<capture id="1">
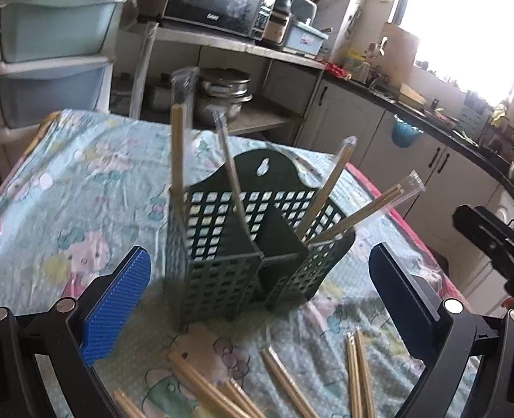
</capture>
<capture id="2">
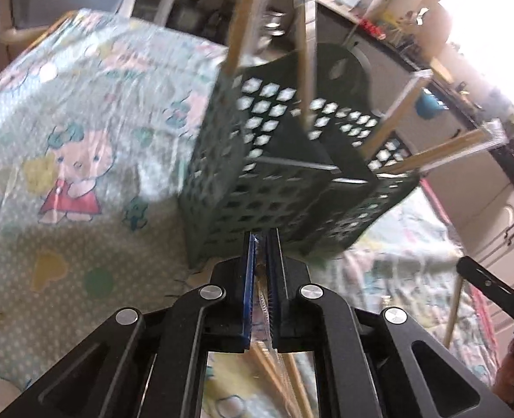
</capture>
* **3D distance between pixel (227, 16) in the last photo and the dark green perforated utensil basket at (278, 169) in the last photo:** 87.8 centimetres
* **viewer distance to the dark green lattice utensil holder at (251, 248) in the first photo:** 22.3 centimetres
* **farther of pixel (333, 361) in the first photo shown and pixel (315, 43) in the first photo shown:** pixel (315, 43) in the first photo shown
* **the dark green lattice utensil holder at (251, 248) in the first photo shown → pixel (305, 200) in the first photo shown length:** 11.3 centimetres
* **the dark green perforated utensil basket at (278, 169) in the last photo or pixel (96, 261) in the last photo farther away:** pixel (96, 261) in the last photo
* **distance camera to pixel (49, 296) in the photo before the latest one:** 20.3 centimetres
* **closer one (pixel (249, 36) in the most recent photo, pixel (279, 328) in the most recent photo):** pixel (279, 328) in the most recent photo
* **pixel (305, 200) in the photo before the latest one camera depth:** 30.9 centimetres
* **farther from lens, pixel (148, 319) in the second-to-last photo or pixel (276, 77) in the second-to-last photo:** pixel (276, 77) in the second-to-last photo
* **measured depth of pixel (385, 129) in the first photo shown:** 134.5 centimetres
